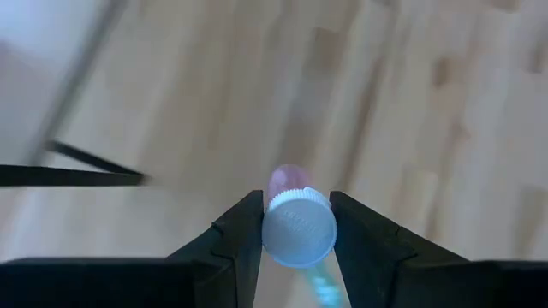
the white cap est. width = 2.3 cm
depth at the white cap = 8.8 cm
